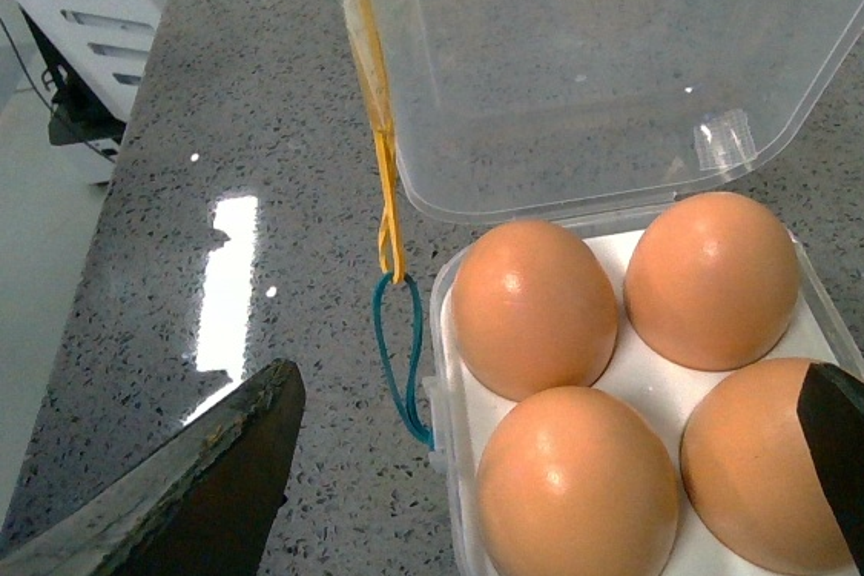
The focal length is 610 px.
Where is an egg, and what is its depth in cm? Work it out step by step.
Position in the image: (577, 489)
Edge pixels: (476, 495), (679, 495)
Span in pixels = 679 - 476 = 203 px
True span ≈ 4.2 cm
Distance = focal length * true span / span in pixels = 610 * 4.2 / 203 = 12.6 cm
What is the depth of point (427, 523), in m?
0.16
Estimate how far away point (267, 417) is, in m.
0.09
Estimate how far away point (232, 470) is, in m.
0.08
